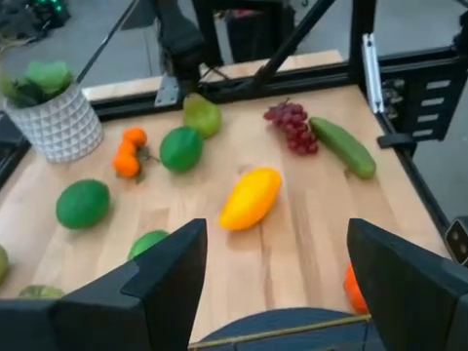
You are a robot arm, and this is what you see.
The orange-yellow oval fruit — real length?
Answer:
About 4.1 inches
Across, is the orange-yellow oval fruit bigger than 0.9 inches?
Answer:
Yes
Before I do anything, I need to know how wide the cucumber is.
Answer:
About 1.6 inches
quick check: the orange-yellow oval fruit or the cucumber closer to cam?
Answer:
The orange-yellow oval fruit
